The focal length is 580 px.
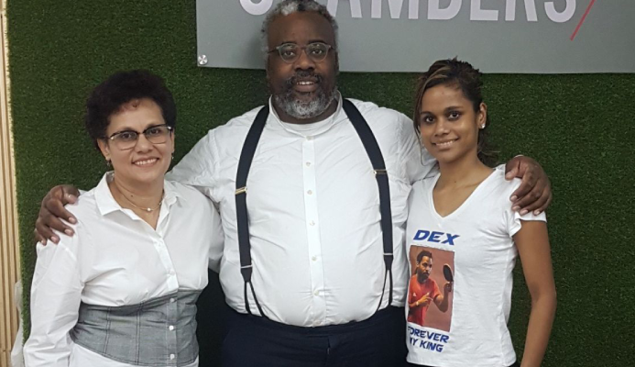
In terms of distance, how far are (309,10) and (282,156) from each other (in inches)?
17.8

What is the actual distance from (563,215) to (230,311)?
123cm

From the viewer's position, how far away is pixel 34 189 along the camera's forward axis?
1943 millimetres

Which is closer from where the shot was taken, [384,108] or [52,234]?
[52,234]

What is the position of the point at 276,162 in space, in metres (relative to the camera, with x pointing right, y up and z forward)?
(-0.12, 0.06, 1.66)

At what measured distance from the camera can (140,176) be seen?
139cm

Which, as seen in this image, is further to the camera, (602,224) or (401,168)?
(602,224)

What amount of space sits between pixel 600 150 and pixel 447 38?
27.2 inches

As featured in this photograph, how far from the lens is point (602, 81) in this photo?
205 centimetres

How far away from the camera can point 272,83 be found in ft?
5.71

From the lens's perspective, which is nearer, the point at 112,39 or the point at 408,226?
the point at 408,226

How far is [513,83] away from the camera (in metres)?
2.03

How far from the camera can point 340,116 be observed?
68.5 inches

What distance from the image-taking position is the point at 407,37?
6.39 feet

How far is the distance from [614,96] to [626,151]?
0.20m

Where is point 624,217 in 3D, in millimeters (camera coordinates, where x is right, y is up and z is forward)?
(1107, -124, 2104)

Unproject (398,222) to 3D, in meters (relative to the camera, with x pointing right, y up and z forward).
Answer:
(0.22, -0.11, 1.62)

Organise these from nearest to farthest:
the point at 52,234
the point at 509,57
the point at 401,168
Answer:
1. the point at 52,234
2. the point at 401,168
3. the point at 509,57

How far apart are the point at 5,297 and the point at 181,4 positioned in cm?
118

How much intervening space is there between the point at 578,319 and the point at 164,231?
60.5 inches

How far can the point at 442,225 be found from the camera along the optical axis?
1442 mm

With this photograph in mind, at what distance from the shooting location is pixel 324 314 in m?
1.56

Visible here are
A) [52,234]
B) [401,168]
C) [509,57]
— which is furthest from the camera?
[509,57]
